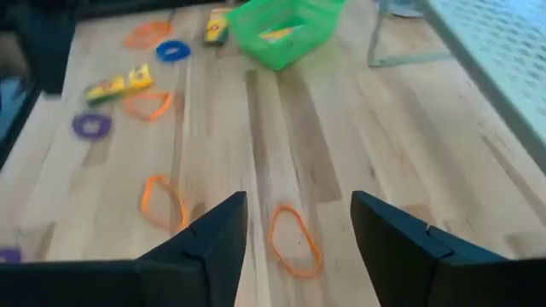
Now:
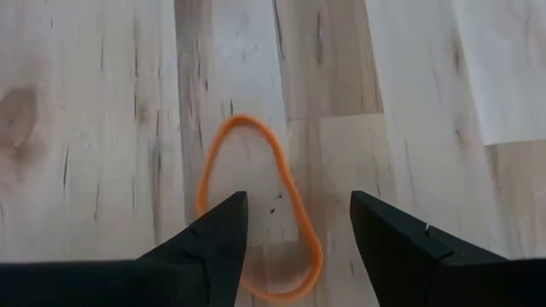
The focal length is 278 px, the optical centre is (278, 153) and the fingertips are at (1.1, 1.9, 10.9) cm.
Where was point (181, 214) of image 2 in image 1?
[264, 255]
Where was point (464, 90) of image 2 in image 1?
[376, 184]
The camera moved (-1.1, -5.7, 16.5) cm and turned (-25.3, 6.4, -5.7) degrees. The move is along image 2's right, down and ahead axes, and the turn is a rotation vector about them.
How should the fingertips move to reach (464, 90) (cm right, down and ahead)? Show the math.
Match in image 1: (376, 184)
Lens distortion: small
Corrected for the turn = (376, 184) rotated by (25.3, -6.4, 5.7) degrees = (348, 67)
Disparity in x = 348 - 464 = -116 px
Pixels from centre = 348 - 278 = 70 px
Depth = (focal length * move right - pixels from centre * move ahead) / disparity = (278 * (-1.1) - 70 * 16.5) / (-116) = (-305.8 - 1155) / (-116) = -1460.8 / (-116) = 12.6 cm
Right of the camera = (x - centre x) * depth / focal length = (464 - 278) * 12.6 / 278 = 8.4 cm
Down from the camera = (y - centre y) * depth / focal length = (90 - 153) * 12.6 / 278 = -2.9 cm
From the fingertips = (right, down, depth) - fingertips = (8.4, -2.9, 12.6) - (1.1, 1.9, 10.9) = (7.3, -4.8, 1.7) cm
Is that point where the fingertips would close? no
